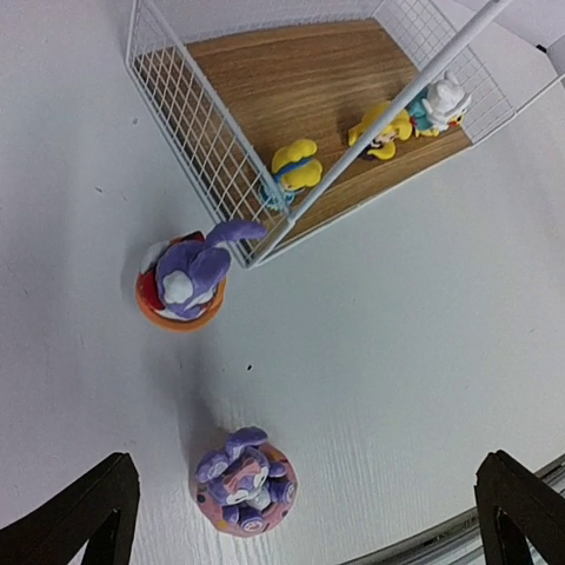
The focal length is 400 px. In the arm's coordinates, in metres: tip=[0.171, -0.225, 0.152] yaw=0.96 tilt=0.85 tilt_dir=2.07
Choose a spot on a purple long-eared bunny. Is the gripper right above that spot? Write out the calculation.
Purple long-eared bunny: pixel (191, 270)
Going straight down, the gripper lands at: (220, 444)
Gap right in the picture ≈ -0.021 m
Gap up in the picture ≈ 0.073 m
Picture right, in the arm's axes = (cos(yaw), sin(yaw)) = (cos(0.96), sin(0.96)) = (0.574, 0.819)
Picture up, in the arm's axes = (-sin(yaw), cos(yaw)) = (-0.819, 0.574)
Move = gap right × picture right + gap up × picture up = -0.021 × (0.574, 0.819) + 0.073 × (-0.819, 0.574) = (-0.072, 0.025) m
New position = tip + move = (0.171, -0.225) + (-0.072, 0.025) = (0.099, -0.200) m
Distance to move = √((-0.072)² + 0.025²) = 0.076 m
Lined up (within 0.02 m)? 0.076 ≥ 0.02, so no
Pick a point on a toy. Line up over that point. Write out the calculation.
Toy: pixel (245, 479)
Going straight down, the gripper lands at: (220, 444)
Gap right in the picture ≈ 0.016 m
Gap up in the picture ≈ -0.021 m
Picture right, in the arm's axes = (cos(yaw), sin(yaw)) = (cos(0.96), sin(0.96)) = (0.574, 0.819)
Picture up, in the arm's axes = (-sin(yaw), cos(yaw)) = (-0.819, 0.574)
Move = gap right × picture right + gap up × picture up = 0.016 × (0.574, 0.819) + (-0.021) × (-0.819, 0.574) = (0.026, 0.001) m
New position = tip + move = (0.171, -0.225) + (0.026, 0.001) = (0.197, -0.224) m
Distance to move = √(0.026² + 0.001²) = 0.026 m
Already lined up (within 0.02 m)? 0.026 ≥ 0.02, so no
